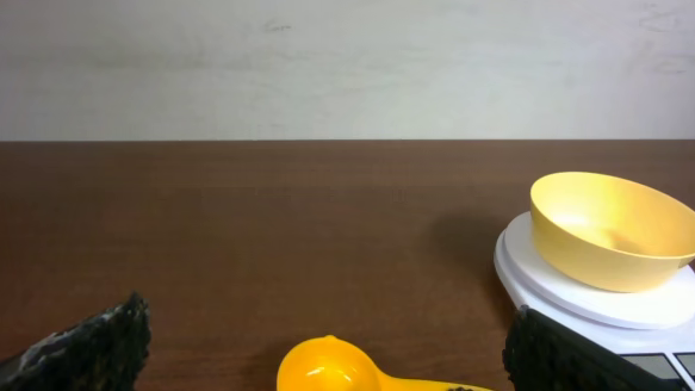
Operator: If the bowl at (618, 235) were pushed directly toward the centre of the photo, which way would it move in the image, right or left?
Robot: left
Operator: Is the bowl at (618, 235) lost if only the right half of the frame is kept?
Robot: no
